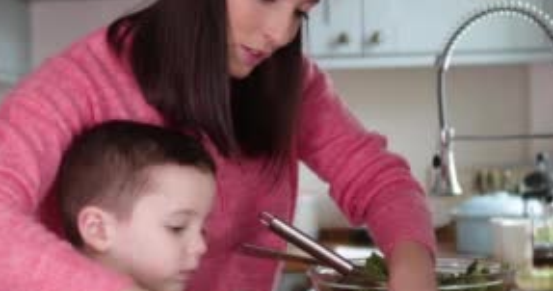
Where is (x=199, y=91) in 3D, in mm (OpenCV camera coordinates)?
(-88, -61, 1120)

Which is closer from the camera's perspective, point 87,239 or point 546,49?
point 87,239

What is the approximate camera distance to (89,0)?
326cm

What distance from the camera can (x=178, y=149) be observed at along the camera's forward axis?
1.04 m

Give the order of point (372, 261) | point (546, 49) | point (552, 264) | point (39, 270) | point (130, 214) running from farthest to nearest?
point (546, 49) > point (552, 264) > point (372, 261) > point (130, 214) > point (39, 270)

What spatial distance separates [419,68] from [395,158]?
1879 millimetres

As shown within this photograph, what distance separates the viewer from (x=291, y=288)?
265cm

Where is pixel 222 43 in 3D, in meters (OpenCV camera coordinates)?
(-0.06, -0.11, 1.10)

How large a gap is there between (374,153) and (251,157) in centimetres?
18

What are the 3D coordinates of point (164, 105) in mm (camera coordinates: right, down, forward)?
(-128, -46, 1127)

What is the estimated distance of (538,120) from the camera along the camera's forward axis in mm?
3058

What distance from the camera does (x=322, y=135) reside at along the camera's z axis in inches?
52.7

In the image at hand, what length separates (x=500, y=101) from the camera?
3128mm

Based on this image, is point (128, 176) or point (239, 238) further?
point (239, 238)

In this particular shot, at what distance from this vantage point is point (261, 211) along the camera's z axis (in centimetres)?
130

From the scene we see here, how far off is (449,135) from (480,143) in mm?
1381

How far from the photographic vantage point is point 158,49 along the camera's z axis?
113 cm

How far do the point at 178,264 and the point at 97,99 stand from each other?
213 mm

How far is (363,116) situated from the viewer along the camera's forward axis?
3185 millimetres

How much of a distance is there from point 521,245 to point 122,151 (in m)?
1.21

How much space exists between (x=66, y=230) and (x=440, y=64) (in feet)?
2.85

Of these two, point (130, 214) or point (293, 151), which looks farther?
point (293, 151)

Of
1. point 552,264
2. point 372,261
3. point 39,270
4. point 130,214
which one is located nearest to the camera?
point 39,270
